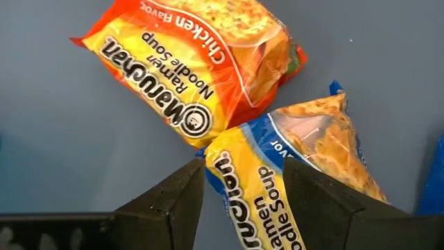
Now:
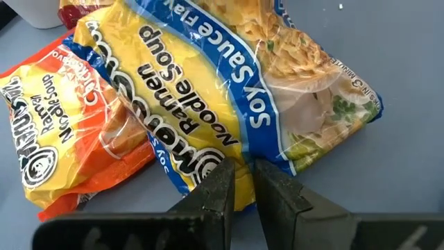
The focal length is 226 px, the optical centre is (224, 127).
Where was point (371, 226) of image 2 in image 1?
on the gripper
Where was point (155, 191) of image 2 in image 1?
hidden
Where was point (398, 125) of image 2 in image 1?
[431, 78]
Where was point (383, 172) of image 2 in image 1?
[417, 111]
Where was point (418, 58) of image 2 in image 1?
out of view
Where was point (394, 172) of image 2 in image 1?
[423, 110]
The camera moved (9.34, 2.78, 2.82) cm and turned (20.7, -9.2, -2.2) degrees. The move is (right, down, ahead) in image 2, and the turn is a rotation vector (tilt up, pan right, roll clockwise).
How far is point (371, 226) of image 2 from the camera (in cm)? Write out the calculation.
Match in image 1: it moves with the camera, so can't triangulate
Estimated depth ≈ 3.5 cm
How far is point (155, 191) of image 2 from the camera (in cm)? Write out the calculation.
Match in image 1: hidden, so can't triangulate
Estimated depth ≈ 12.7 cm
